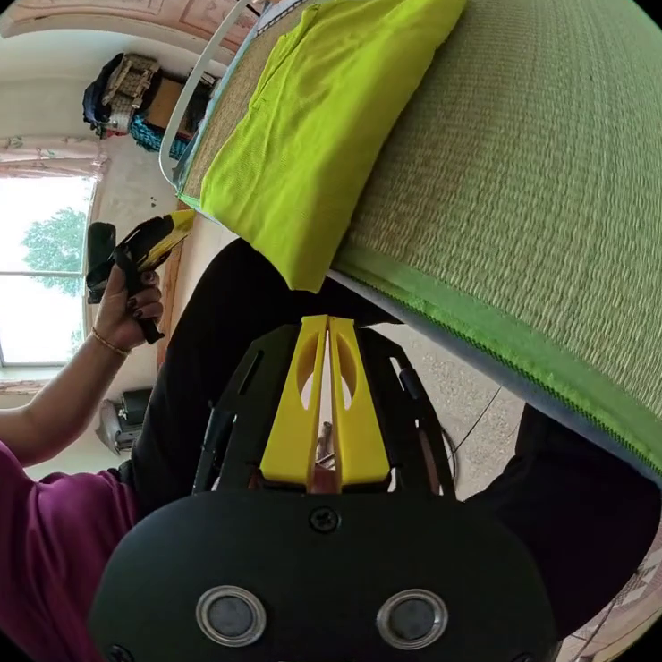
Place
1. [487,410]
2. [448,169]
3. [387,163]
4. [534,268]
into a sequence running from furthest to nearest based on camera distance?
[487,410]
[387,163]
[448,169]
[534,268]

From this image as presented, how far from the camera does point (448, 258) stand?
0.157 meters

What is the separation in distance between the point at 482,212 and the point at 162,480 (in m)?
0.509

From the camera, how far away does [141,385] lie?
3.266 metres

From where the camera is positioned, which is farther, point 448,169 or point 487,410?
point 487,410

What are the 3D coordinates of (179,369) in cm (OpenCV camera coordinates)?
(-24.0, 6.1, 35.1)

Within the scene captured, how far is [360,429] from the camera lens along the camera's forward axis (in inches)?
2.83

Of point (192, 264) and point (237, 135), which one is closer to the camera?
point (237, 135)

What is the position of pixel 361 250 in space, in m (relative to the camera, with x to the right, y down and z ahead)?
(0.027, -0.070, 0.211)

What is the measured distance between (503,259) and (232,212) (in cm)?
34.0

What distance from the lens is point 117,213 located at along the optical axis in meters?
2.054

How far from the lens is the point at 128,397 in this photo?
9.951 feet

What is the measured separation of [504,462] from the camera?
0.648 m

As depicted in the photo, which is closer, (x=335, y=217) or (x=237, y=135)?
(x=335, y=217)

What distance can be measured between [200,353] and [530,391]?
0.394m

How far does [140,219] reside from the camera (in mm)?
2258

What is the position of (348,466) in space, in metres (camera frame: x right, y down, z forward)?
(0.005, 0.037, 0.062)

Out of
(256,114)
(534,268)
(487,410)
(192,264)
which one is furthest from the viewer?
(192,264)

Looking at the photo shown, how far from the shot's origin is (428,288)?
0.169 m

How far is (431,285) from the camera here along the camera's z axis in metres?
0.167

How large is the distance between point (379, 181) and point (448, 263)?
0.336 feet

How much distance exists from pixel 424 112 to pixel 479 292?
0.172 m

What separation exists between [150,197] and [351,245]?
3274 mm
